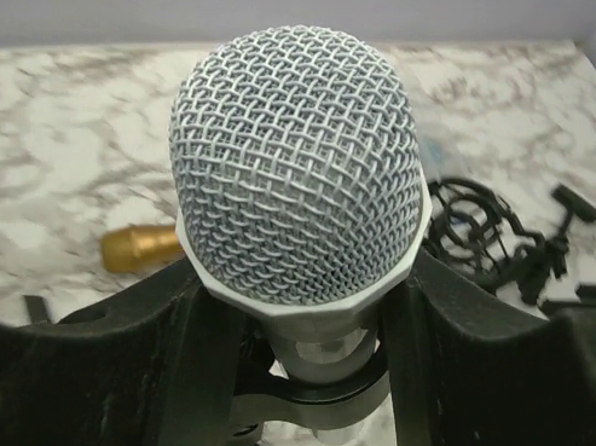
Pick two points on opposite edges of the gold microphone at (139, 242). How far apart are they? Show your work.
Real span ≈ 4.3 cm
Opposite edges: (135, 226), (145, 268)
Span in the image = sqrt((145 - 135)^2 + (268 - 226)^2) = 43 px
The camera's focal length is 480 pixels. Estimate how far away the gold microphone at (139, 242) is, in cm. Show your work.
Distance from the camera = focal length * real span / span in the image = 480 * 4.3 / 43 = 48.0 cm
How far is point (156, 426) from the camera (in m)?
0.073
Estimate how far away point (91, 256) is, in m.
0.486
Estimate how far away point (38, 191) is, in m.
0.507
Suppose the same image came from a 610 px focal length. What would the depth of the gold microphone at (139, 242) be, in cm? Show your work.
Distance from the camera = focal length * real span / span in the image = 610 * 4.3 / 43 = 61.0 cm
